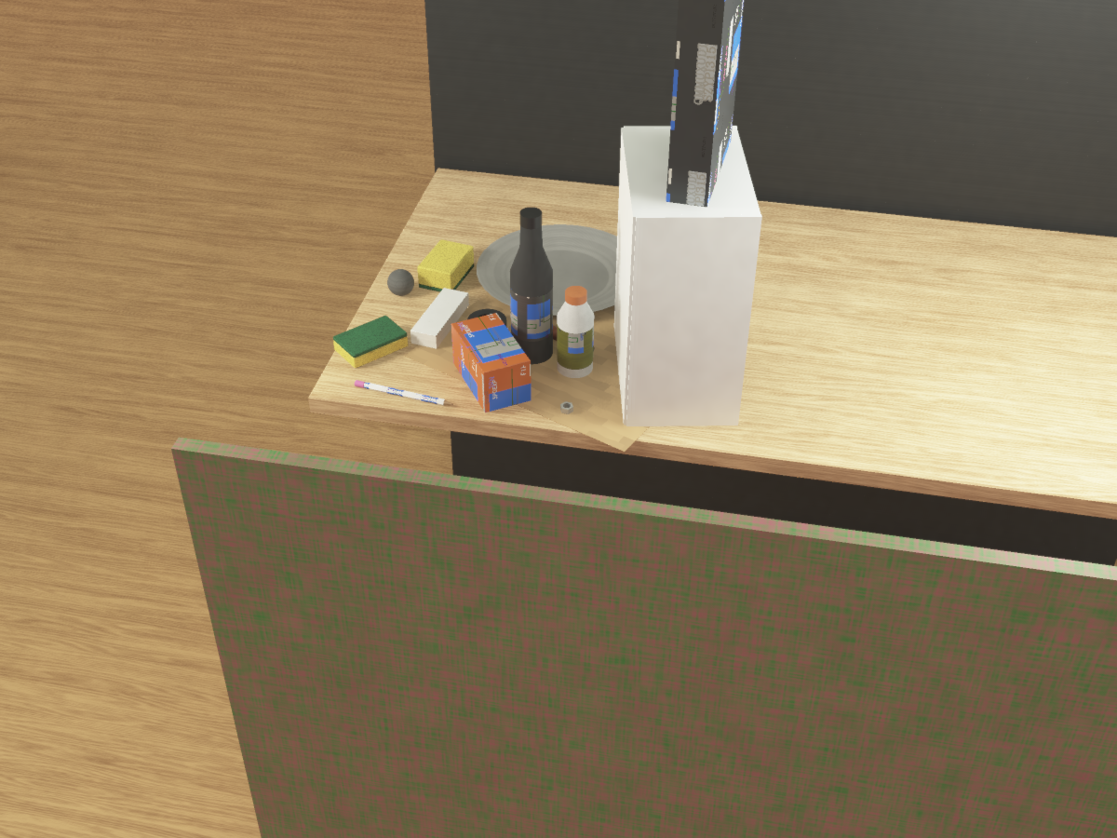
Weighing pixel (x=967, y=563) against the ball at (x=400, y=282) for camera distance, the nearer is pixel (x=967, y=563).
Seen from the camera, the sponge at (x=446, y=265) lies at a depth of 2.05m.
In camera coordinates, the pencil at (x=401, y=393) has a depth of 1.85m.
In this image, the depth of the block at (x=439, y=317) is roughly 1.97m.
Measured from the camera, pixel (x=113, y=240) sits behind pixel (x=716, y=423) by 1.78m.
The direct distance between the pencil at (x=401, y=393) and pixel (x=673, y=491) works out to 1.03m.
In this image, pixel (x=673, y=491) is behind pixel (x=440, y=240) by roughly 0.65m.
